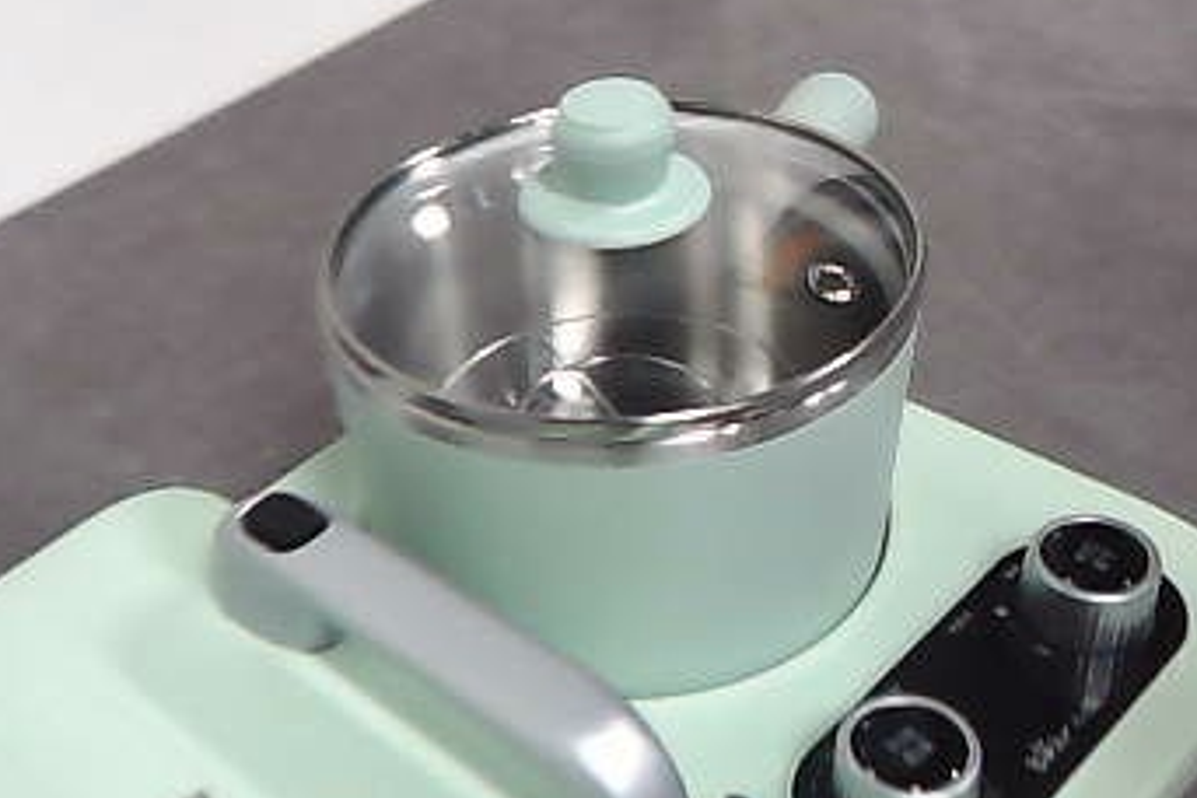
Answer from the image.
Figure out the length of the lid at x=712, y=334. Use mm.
Best guess, 155mm.
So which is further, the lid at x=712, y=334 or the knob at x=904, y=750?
The lid is the more distant one.
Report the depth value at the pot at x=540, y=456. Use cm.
The pot at x=540, y=456 sits about 36.8cm away.
